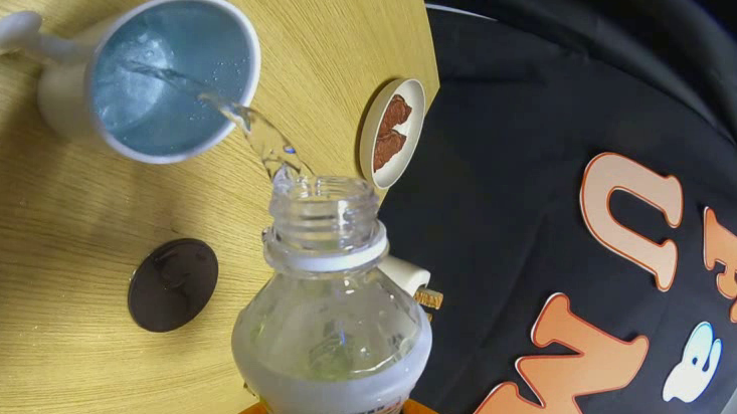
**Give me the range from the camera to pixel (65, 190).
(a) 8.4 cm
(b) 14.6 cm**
b

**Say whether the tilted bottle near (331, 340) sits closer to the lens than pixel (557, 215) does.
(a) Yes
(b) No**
a

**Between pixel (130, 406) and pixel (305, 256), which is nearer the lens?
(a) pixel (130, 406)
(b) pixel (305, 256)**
b

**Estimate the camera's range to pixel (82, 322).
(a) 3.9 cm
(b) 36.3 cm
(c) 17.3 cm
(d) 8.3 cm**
c

